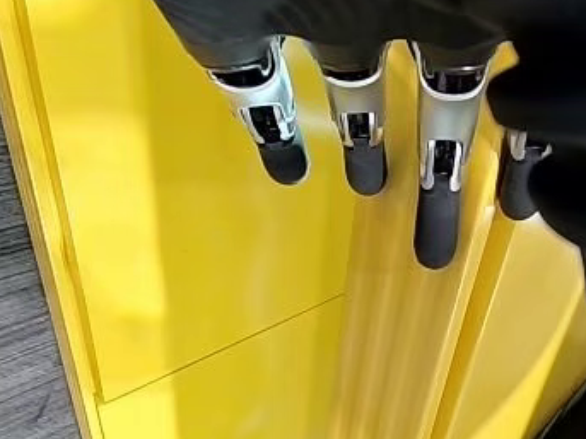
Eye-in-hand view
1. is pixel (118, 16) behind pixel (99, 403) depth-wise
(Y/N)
N
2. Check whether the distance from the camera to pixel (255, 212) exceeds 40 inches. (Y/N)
N
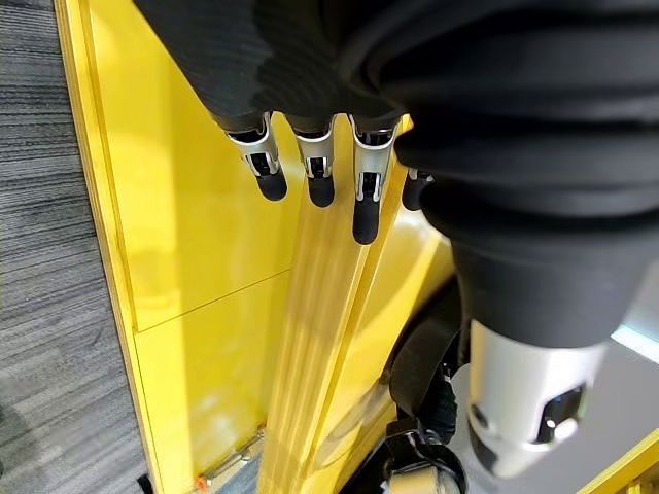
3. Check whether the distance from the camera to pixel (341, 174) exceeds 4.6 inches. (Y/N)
Y
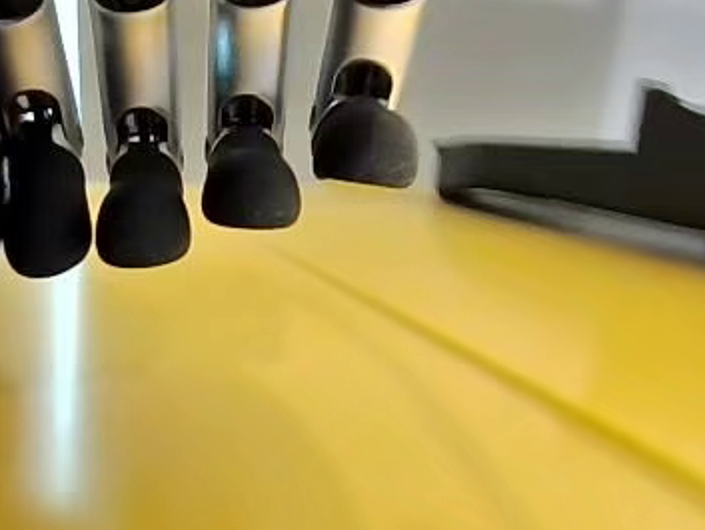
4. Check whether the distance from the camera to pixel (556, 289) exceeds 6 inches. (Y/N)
Y
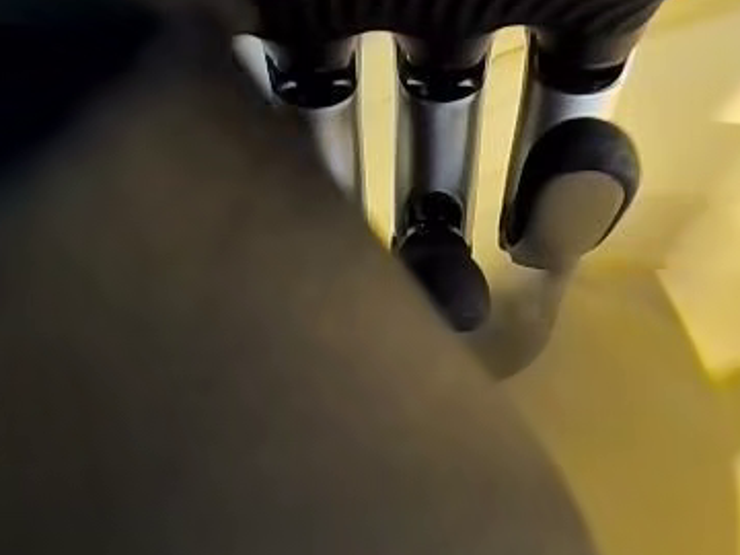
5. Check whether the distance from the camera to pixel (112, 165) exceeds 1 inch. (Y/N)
Y
